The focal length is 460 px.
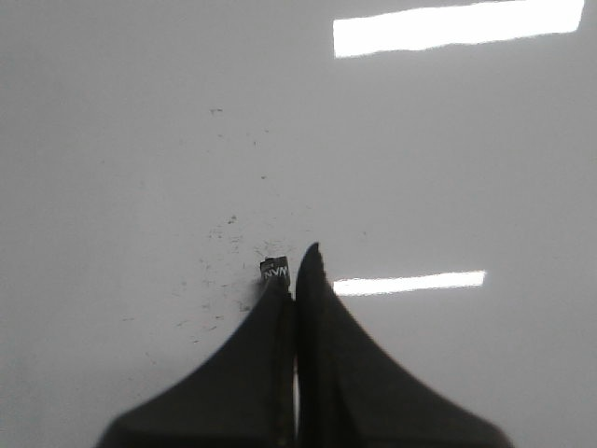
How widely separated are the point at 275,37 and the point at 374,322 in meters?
0.240

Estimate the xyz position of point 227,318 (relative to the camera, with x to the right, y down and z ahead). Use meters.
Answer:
(-0.052, 0.084, 0.332)

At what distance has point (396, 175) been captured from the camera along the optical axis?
0.356 meters

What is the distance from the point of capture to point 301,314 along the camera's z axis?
111 millimetres

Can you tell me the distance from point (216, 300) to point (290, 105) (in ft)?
0.534

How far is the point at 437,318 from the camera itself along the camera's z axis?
1.087ft

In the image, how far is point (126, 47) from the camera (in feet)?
1.248

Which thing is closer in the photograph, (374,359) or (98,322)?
(374,359)

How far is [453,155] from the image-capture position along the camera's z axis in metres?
0.359

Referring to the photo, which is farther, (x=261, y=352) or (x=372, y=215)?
(x=372, y=215)

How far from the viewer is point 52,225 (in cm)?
35.0

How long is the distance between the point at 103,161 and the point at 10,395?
0.180 m

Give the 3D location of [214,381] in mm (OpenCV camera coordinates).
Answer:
(-13, 27, 71)

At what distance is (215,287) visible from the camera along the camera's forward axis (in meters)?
0.337

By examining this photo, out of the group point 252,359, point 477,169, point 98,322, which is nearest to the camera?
point 252,359

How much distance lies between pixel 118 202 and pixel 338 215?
0.556 feet

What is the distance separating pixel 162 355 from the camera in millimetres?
327

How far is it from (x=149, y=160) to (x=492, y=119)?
10.71 inches

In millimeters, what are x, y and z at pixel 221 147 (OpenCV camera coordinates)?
(-62, -45, 362)

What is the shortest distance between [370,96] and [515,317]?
0.198m

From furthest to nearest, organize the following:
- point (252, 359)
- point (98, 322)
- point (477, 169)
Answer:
point (477, 169), point (98, 322), point (252, 359)

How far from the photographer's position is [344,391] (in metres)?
0.068

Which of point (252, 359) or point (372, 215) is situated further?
point (372, 215)
